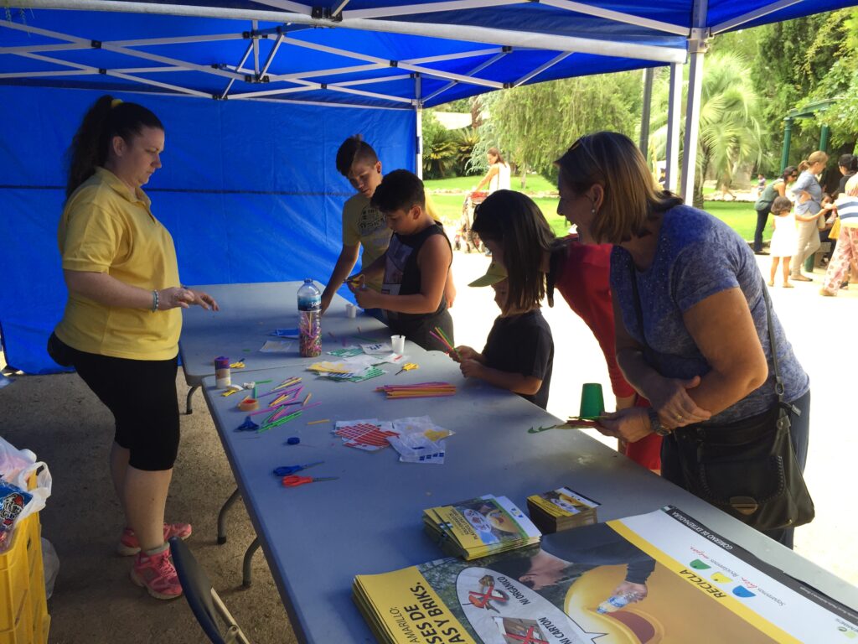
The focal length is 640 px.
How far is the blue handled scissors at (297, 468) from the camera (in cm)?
143.2
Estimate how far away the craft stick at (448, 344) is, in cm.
248.4
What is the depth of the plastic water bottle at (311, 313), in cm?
239.6
